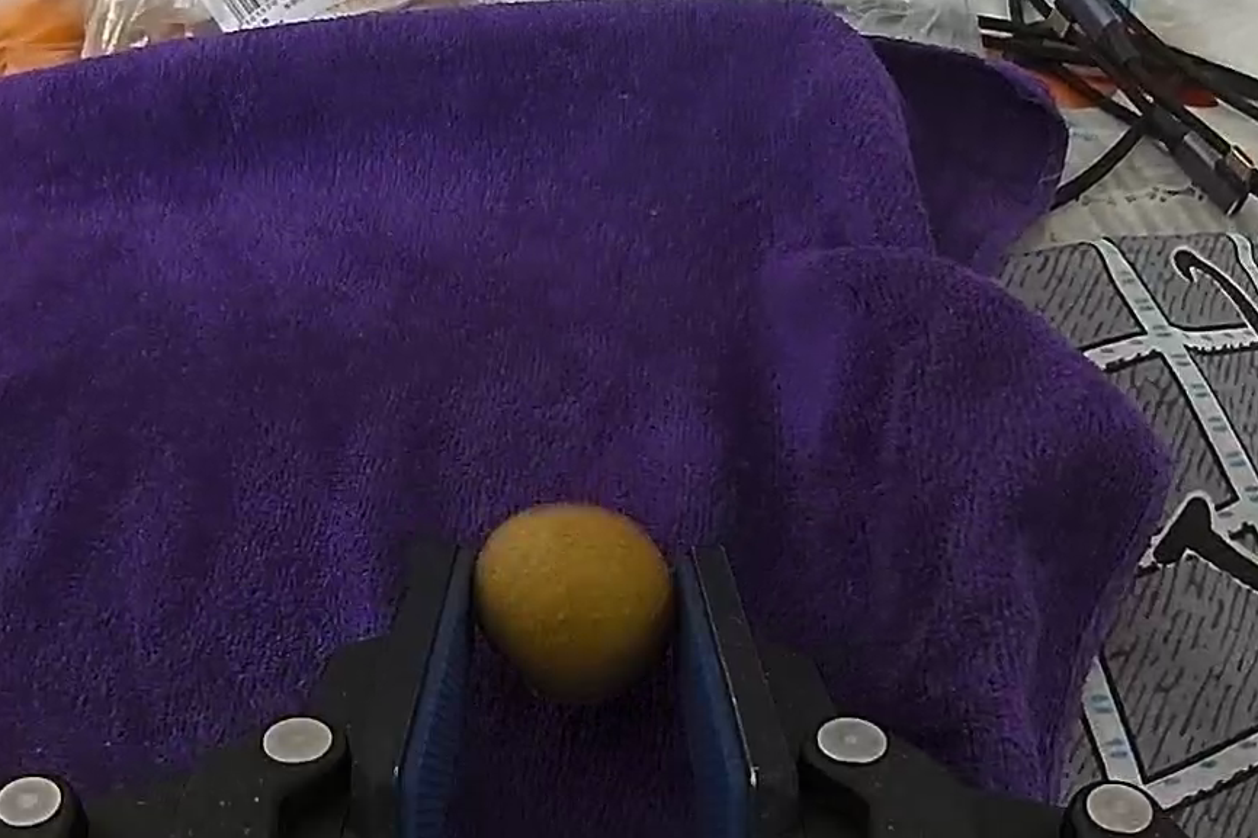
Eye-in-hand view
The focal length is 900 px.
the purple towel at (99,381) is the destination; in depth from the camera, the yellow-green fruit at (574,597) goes farther
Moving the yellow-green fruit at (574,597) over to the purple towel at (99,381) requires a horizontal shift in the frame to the left.
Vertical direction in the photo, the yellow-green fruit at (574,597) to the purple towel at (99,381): up.
